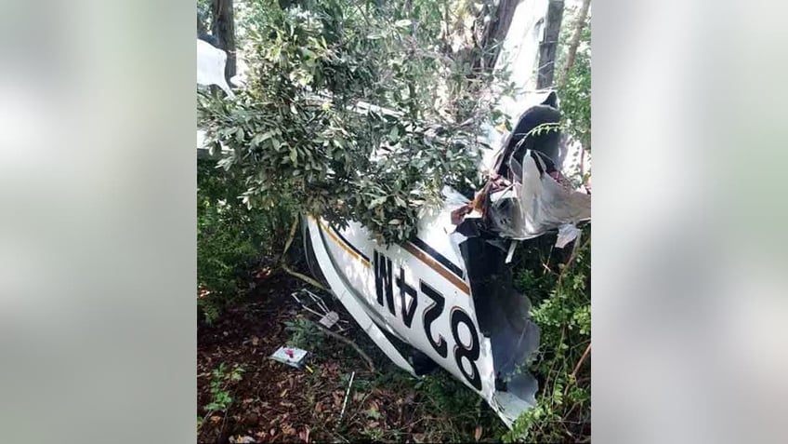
[request] Depth estimate for the aircraft debris @ [460, 268], please.
A) 774 cm B) 208 cm C) 108 cm D) 402 cm
[reply] D
[request] What is the distance between the camera and the fallen twig @ [285, 261]?
A) 396 cm B) 635 cm
[reply] A
[request] What is the true 3D distance from the aircraft debris @ [460, 268] to the tan stripe @ [409, 249]?
A) 42 cm B) 70 cm C) 25 cm
[reply] A
